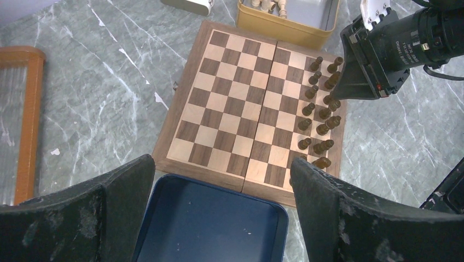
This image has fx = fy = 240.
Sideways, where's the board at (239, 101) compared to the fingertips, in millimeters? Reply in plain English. The arm's lateral step to align the jaws with the board at (239, 101) is 17 millimeters right.
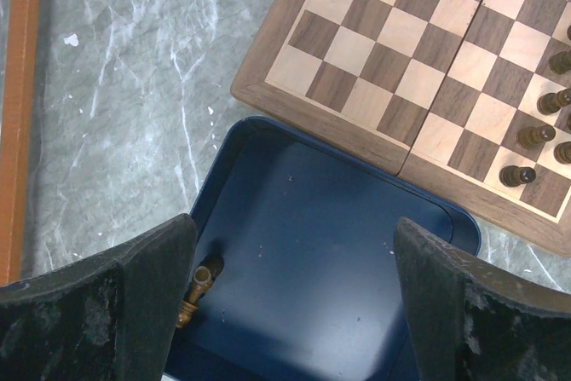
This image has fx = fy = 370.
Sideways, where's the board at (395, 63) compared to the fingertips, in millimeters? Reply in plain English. The arm's lateral step to align the jaws with the board at (395, 63) is 71 millimeters right.
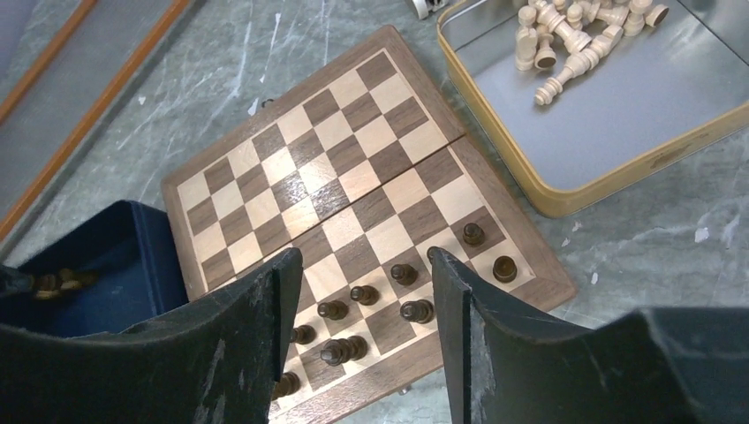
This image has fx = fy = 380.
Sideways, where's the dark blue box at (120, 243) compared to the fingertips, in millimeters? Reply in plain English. The arm's lateral step to align the jaws with the dark blue box at (120, 243) is 284 millimeters left.
